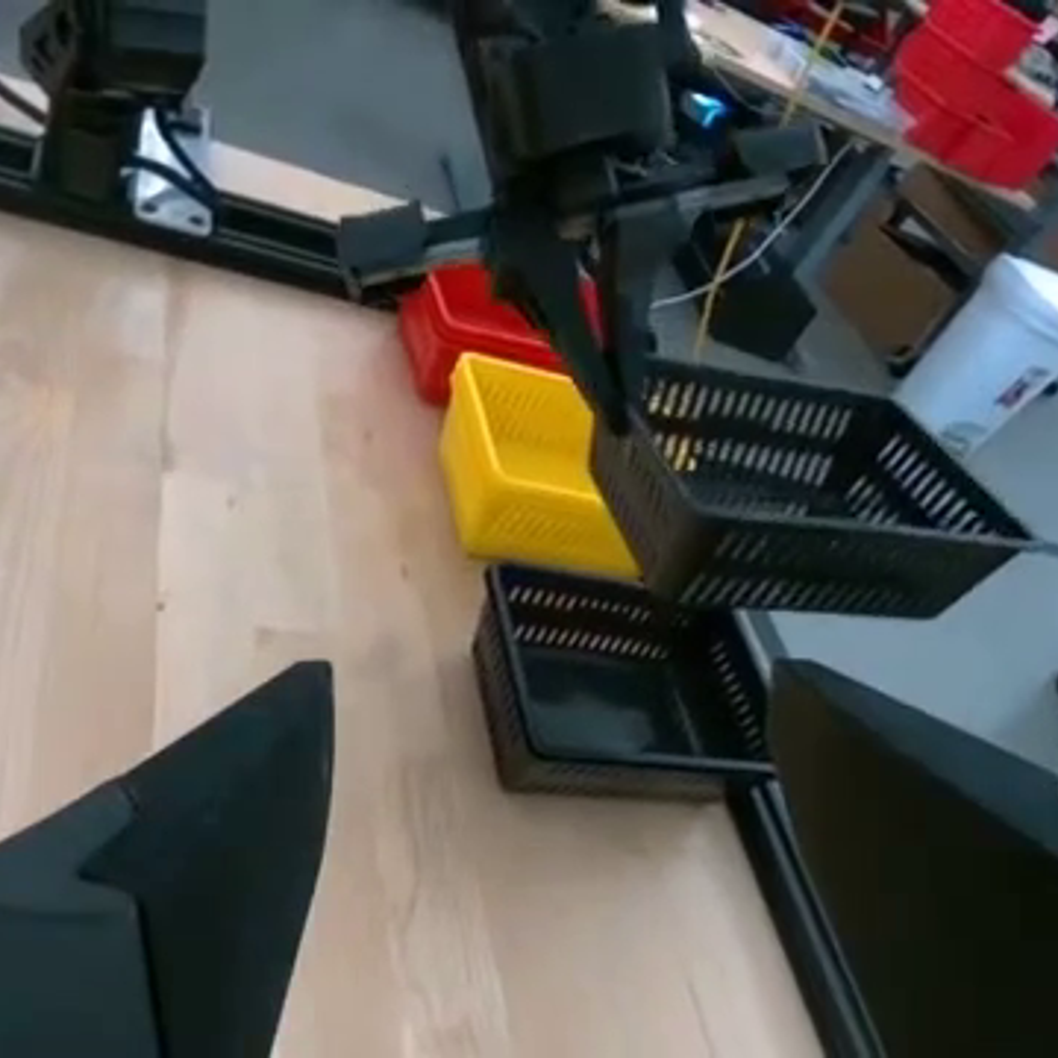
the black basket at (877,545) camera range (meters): 0.354
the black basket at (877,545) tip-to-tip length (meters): 0.177
